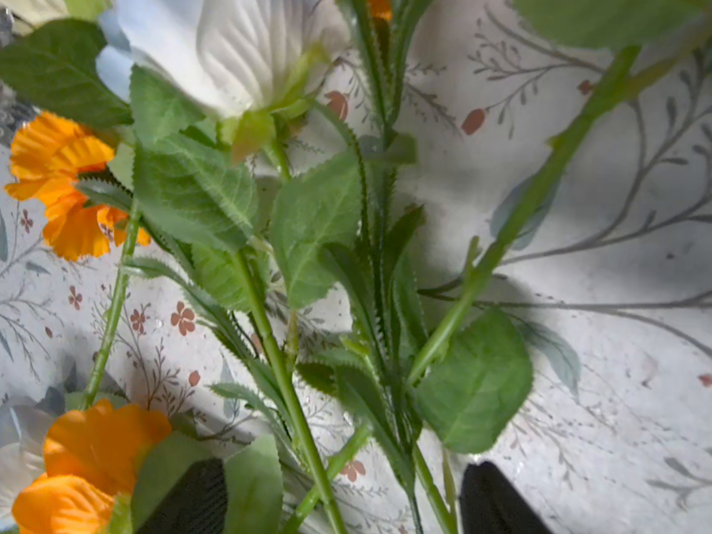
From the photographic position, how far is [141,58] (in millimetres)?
131

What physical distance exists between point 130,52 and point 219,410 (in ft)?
0.523

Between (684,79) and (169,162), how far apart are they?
0.162m

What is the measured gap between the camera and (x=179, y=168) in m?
0.157

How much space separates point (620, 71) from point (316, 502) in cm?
17.6

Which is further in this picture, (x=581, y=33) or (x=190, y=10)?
(x=190, y=10)

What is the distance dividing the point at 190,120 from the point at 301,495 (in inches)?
6.33

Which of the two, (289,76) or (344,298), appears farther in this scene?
(344,298)

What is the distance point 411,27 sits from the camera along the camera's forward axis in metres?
0.123

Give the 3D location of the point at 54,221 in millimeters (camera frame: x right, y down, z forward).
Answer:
(-138, -20, 197)

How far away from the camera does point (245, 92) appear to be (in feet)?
0.443

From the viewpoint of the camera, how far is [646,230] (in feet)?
0.422

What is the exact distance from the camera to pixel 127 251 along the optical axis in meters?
0.200

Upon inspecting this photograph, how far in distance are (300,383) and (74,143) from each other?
134mm

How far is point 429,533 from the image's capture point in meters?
0.078

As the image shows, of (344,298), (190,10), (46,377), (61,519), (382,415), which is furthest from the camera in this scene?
(46,377)

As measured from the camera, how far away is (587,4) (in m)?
0.094

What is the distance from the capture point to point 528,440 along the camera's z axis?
0.156 metres

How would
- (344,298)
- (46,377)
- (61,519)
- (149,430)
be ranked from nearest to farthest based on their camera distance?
(344,298) → (61,519) → (149,430) → (46,377)

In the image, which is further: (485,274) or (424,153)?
(424,153)

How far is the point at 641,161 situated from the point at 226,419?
0.664 ft

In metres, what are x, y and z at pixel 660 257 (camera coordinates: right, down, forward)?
(0.087, -0.003, 0.128)

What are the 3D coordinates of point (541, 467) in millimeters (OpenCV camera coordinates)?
(63, 63, 156)
